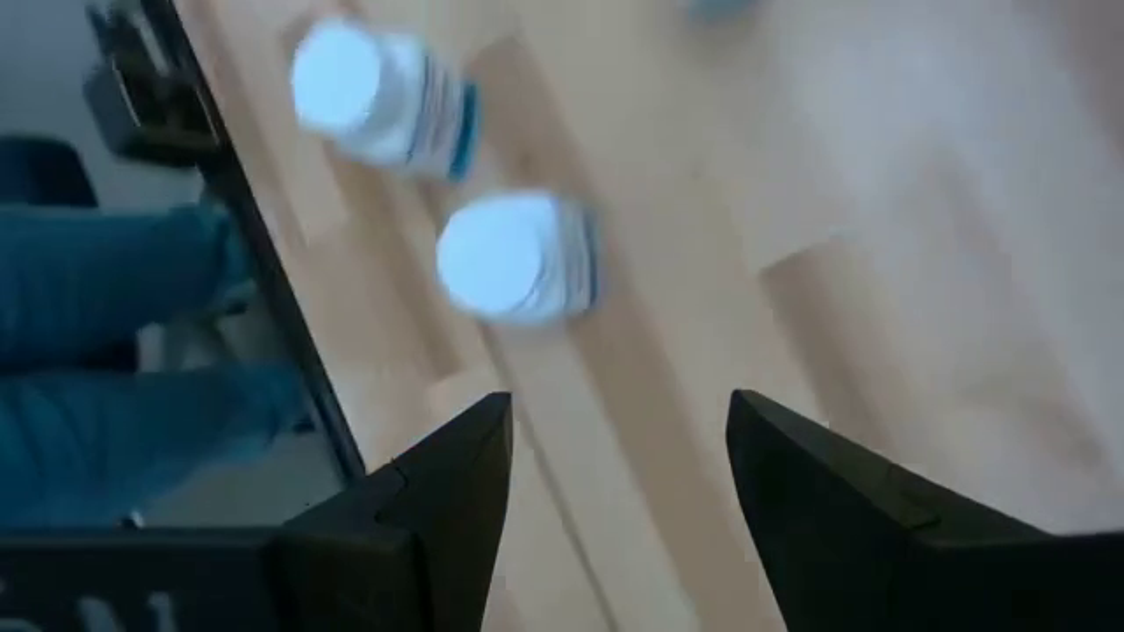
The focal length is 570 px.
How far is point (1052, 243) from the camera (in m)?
0.218
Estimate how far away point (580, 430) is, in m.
0.281
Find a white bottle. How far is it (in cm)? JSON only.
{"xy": [380, 97], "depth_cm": 20.8}
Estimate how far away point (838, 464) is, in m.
0.075
